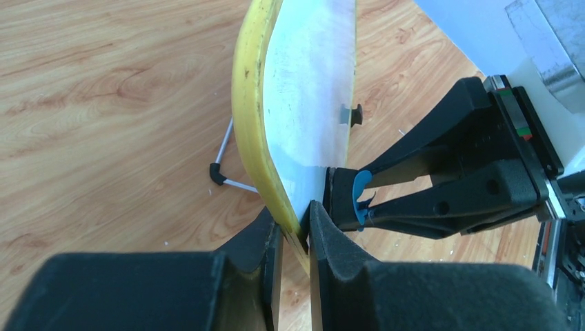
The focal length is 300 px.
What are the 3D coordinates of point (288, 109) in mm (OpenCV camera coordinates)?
(-4, -24, 120)

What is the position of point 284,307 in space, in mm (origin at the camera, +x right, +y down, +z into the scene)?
(-13, 132, 284)

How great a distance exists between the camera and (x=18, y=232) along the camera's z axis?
22.5 cm

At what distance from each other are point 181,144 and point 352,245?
26.4cm

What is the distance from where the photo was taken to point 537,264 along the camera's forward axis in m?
0.474

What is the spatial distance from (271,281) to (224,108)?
30.2 centimetres

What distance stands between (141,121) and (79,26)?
128mm

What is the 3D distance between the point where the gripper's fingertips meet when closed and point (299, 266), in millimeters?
179

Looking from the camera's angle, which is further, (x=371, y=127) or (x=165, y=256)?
(x=371, y=127)

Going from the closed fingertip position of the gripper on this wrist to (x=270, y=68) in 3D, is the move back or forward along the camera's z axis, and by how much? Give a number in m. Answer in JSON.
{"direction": "back", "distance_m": 0.049}

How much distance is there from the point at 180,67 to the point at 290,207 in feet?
0.995

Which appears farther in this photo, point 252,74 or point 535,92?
point 535,92

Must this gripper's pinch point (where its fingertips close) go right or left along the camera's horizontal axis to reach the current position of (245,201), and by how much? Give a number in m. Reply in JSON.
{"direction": "left", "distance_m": 0.054}

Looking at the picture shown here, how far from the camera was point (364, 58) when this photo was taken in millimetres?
513

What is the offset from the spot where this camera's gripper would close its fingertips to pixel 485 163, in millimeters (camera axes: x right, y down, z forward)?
(104, -22, 13)

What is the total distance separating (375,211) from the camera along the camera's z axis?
0.648 feet

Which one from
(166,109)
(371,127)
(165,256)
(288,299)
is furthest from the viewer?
(371,127)

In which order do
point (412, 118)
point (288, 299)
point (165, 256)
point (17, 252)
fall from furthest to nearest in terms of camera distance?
1. point (412, 118)
2. point (288, 299)
3. point (17, 252)
4. point (165, 256)

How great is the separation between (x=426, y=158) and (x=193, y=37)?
1.058ft

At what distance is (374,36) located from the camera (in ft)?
1.824

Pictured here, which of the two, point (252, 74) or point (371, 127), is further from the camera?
point (371, 127)

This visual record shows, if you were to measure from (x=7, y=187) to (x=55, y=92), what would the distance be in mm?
98

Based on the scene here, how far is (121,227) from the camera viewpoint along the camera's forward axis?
25.6 cm

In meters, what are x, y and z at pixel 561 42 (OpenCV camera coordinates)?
(0.090, -0.043, 0.100)

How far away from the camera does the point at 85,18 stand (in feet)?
1.053

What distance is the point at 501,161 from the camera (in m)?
0.137

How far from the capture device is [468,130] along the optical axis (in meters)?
0.170
